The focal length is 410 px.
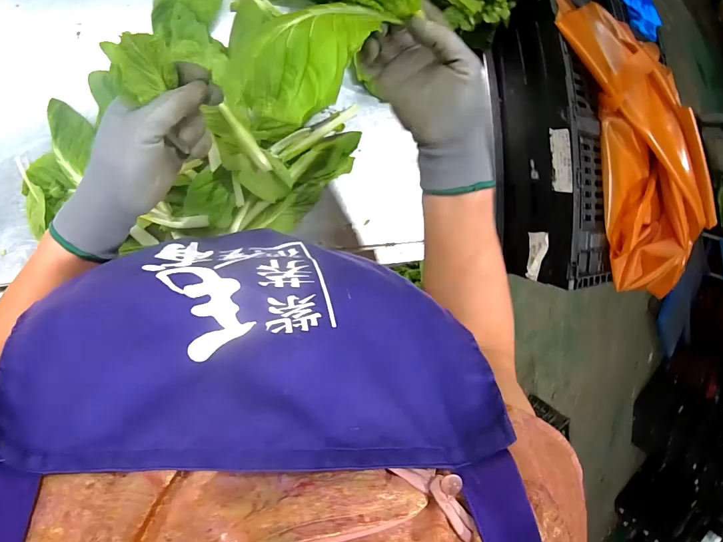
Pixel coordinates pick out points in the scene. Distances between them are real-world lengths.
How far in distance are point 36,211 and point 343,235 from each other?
0.365 metres

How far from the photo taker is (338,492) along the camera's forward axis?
0.139 meters

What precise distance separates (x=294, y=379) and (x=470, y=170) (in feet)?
0.774

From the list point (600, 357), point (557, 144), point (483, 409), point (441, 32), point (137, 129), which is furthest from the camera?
point (600, 357)

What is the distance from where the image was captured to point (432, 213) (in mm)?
357

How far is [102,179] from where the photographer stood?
247 mm

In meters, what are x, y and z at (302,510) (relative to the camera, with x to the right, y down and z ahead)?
(-0.016, 0.085, 0.127)

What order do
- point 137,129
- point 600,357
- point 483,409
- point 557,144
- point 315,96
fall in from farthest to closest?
point 600,357 → point 557,144 → point 137,129 → point 315,96 → point 483,409

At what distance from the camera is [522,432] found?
220 mm

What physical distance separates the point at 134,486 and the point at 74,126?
38.1cm

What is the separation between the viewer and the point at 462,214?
34.0 centimetres

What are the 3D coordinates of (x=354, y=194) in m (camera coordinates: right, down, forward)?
(-0.007, -0.092, 0.496)

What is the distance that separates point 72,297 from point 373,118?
412 mm

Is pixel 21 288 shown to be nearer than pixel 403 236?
Yes

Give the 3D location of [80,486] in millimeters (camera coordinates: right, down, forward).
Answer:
(-107, 89, 120)

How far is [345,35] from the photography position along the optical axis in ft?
0.745

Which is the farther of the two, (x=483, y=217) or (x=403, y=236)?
(x=403, y=236)

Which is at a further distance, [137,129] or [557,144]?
[557,144]

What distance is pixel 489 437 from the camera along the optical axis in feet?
0.595

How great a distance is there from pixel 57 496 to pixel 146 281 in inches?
5.16

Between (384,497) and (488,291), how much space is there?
0.795 ft

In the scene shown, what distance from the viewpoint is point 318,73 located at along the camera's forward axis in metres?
0.217

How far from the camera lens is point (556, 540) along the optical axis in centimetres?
15.8
